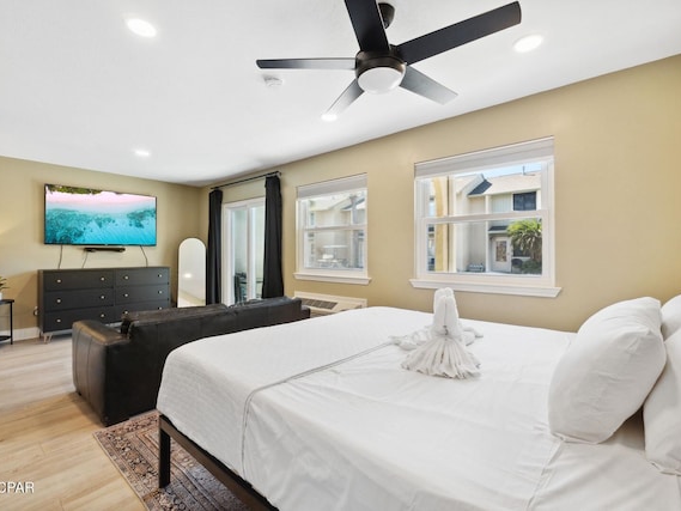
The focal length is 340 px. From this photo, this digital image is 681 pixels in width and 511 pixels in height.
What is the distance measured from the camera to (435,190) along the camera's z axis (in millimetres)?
3381

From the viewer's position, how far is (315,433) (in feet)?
3.15

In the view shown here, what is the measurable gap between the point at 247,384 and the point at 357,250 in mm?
2872

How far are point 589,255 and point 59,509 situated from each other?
347 cm

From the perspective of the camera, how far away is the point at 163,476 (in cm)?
166

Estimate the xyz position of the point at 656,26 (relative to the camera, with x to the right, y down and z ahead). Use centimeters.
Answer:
(175, -127, 192)

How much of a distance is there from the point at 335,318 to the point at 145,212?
4.56m

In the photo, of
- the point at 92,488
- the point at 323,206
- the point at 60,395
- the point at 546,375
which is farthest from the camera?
the point at 323,206

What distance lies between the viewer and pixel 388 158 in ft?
11.7

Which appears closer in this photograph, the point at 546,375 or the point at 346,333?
the point at 546,375

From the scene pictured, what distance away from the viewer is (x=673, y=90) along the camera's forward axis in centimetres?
220

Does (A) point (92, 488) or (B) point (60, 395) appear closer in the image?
(A) point (92, 488)

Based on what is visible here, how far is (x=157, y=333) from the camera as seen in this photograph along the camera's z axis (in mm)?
2323

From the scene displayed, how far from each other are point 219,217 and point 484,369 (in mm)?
5122

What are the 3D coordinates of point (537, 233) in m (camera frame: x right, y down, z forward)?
(1.61, -0.18, 2.81)

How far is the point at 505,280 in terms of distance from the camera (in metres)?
2.89

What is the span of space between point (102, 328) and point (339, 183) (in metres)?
2.74

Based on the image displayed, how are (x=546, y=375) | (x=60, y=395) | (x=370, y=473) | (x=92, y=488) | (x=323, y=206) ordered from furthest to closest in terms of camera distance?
(x=323, y=206) → (x=60, y=395) → (x=92, y=488) → (x=546, y=375) → (x=370, y=473)

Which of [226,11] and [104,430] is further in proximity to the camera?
[104,430]

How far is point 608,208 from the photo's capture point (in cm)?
241

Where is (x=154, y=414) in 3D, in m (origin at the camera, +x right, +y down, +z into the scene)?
(-1.35, 1.15, 2.39)

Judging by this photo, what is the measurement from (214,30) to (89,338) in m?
2.23

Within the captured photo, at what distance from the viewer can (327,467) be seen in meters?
0.90
